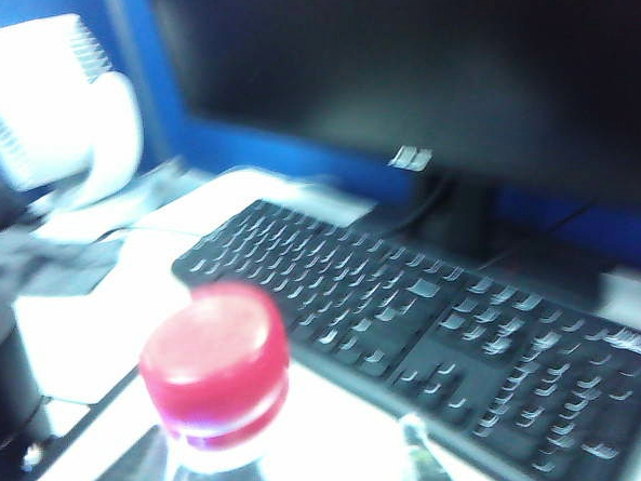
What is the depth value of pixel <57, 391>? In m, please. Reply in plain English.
Seen from the camera, pixel <57, 391> lies at a depth of 0.426 metres.
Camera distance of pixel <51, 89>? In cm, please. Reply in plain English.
Looking through the camera, pixel <51, 89> is about 60.7 centimetres away.
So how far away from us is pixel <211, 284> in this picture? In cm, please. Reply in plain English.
The depth of pixel <211, 284> is 49.0 centimetres.
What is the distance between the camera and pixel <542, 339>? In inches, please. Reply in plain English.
The depth of pixel <542, 339> is 13.8 inches.
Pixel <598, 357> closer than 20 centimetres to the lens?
nope
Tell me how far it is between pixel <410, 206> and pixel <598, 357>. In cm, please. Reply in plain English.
A straight line from pixel <410, 206> to pixel <598, 357> would be 20.2 centimetres long.
